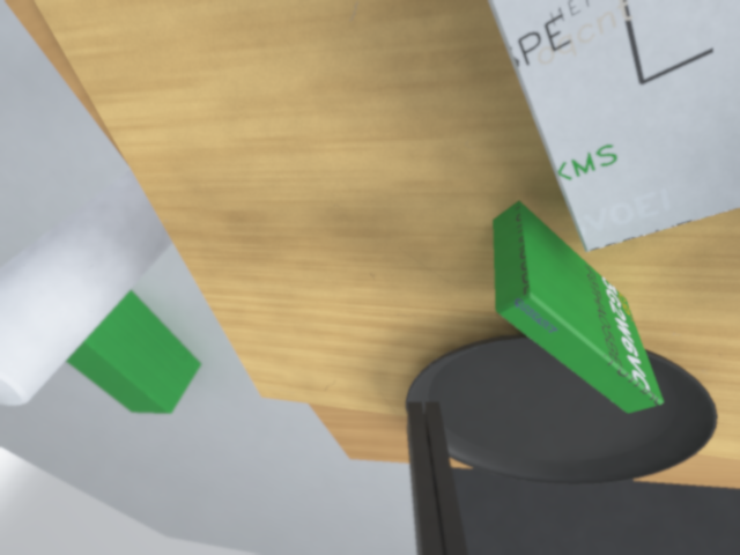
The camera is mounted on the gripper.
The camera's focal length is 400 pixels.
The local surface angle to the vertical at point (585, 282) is 0 deg.
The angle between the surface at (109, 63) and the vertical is 90 deg.
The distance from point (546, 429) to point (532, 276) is 6.0 inches.
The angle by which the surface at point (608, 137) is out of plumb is 90 deg.
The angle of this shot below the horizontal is 45 deg.
